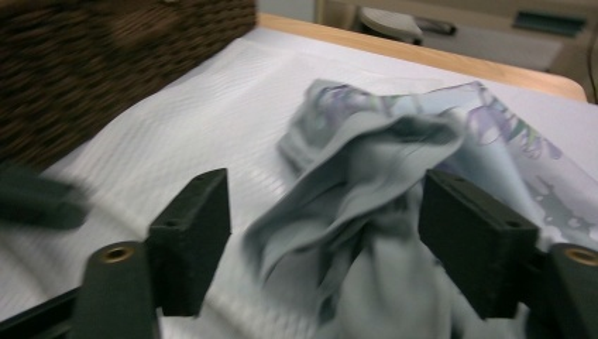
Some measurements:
(1) How far into the scene is the surface at (71, 65), counting from the camera? (Unit: centimeters) No need to be exact. Digits only.
Solution: 24
(2) Estimate the real-world distance between the surface at (237, 315) and the surface at (138, 41). (Unit: centimeters) No need to be exact. Digits only.
Solution: 26
(3) which of the surface at (93, 26) and the surface at (210, 252) does the camera see from farther away
Solution: surface at (93, 26)
